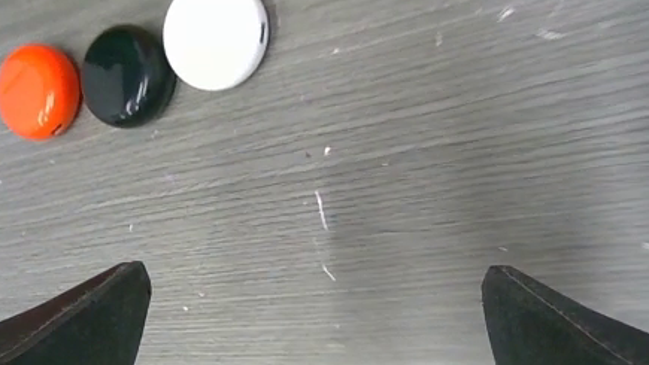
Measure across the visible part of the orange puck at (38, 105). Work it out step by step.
Physical span ~ 4.7 cm
Edges: (38, 45), (38, 139)
Span in the image = 139 - 45 = 94 px
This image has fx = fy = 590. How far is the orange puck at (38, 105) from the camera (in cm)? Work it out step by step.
Depth = focal length * physical span / span in the image = 590 * 4.7 / 94 = 29.5 cm
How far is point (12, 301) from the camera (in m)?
0.330
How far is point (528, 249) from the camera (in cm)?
21.1
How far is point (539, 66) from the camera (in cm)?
20.9
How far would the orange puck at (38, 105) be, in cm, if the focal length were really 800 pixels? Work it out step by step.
Depth = focal length * physical span / span in the image = 800 * 4.7 / 94 = 40.0 cm
